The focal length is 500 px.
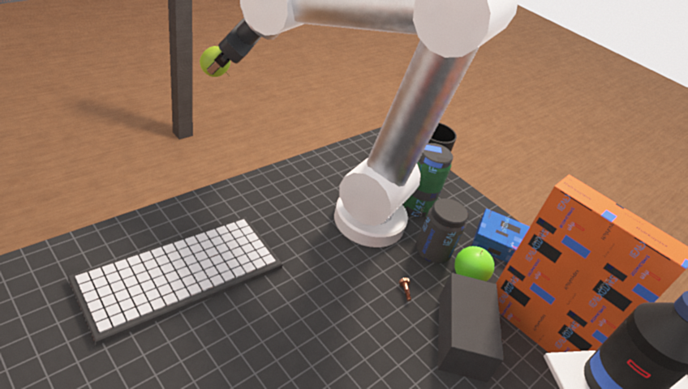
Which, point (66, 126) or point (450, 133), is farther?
point (66, 126)

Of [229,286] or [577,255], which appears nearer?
[577,255]

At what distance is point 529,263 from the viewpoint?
0.797 metres

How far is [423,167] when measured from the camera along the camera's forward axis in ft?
3.133

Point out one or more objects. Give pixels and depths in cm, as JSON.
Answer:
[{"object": "jar", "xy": [441, 230], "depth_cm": 88.2}, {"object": "keyboard", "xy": [169, 278], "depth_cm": 78.2}, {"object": "box", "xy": [585, 269], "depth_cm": 73.2}]

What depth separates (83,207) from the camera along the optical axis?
2073mm

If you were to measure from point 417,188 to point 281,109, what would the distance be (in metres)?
2.069

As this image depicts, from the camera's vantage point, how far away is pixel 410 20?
0.713m

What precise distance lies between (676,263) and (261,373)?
0.570 m

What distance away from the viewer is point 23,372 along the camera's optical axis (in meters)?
0.649

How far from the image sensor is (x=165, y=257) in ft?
2.660

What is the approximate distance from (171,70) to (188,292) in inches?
71.06

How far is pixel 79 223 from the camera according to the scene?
2.005m

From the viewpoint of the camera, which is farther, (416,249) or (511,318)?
(416,249)

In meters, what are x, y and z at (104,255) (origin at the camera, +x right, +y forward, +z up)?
(-0.388, 0.811, -0.099)

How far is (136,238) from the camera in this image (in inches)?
33.48

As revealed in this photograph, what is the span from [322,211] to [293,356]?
32.4cm

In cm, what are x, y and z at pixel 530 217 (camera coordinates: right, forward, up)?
(96.5, 259.8, -12.0)
